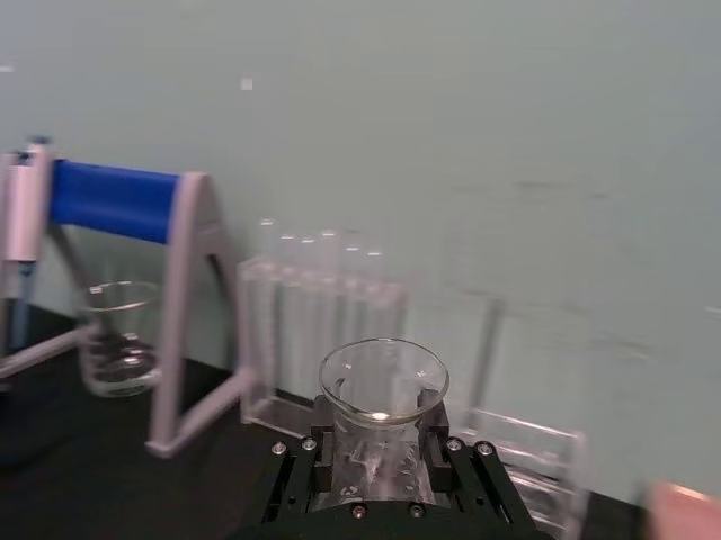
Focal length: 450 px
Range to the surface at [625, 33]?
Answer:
0.320 m from the camera.
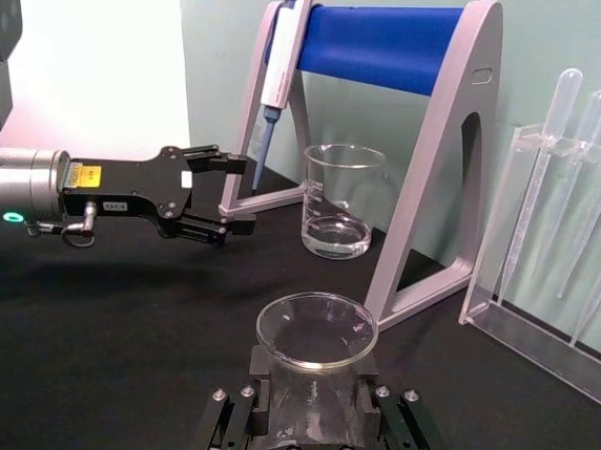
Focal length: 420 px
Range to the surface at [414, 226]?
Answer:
0.351 m from the camera.
